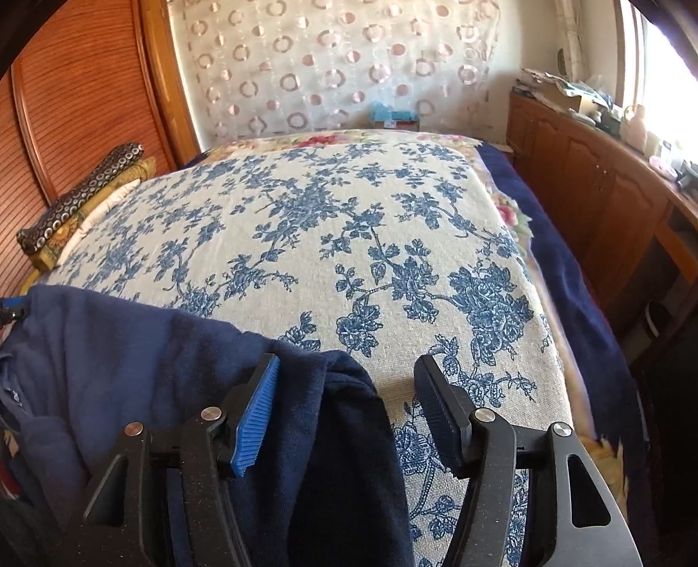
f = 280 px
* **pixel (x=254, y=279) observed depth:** 17.9cm
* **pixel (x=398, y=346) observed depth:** 13.5cm
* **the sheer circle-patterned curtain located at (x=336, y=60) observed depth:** 144.9cm
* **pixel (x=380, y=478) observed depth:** 8.3cm
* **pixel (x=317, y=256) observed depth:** 18.9cm
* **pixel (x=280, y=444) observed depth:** 8.7cm
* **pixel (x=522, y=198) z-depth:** 73.0cm
